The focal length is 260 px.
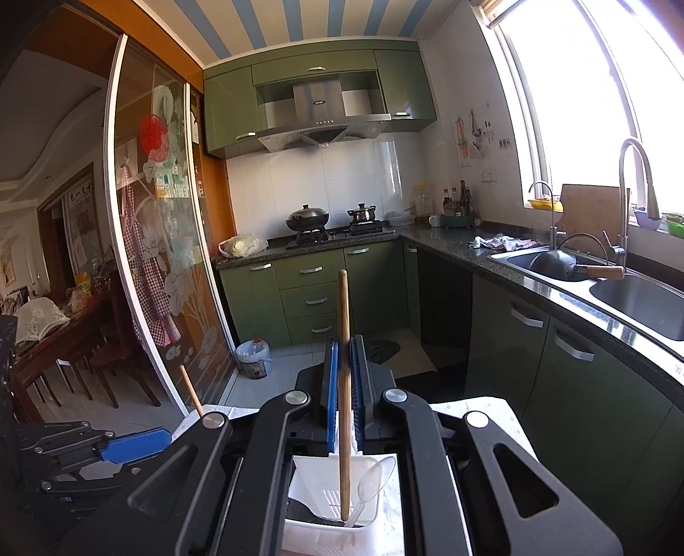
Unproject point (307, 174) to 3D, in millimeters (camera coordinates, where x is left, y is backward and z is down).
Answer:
(278, -2090, -915)

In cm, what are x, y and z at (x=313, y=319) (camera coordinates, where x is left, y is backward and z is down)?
(18.6, -187.0, 26.5)

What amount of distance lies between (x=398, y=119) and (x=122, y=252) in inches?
75.60

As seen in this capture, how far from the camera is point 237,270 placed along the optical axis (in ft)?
5.60

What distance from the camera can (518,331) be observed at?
617 mm

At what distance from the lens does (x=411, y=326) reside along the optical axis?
6.221ft

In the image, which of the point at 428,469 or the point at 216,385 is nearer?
the point at 428,469

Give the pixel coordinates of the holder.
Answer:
(325, 531)

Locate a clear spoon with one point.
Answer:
[372, 482]

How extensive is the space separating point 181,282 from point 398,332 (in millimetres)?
1567

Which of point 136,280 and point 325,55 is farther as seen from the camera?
point 325,55

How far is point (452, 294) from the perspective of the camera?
1.08 metres

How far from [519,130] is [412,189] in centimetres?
123.9

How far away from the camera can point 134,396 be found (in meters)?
1.46

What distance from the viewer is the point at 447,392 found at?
4.113 feet

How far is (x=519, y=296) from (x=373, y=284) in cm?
124.7

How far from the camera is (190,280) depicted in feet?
4.47

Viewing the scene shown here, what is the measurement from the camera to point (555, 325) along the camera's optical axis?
45.9 centimetres

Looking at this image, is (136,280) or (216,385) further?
(216,385)
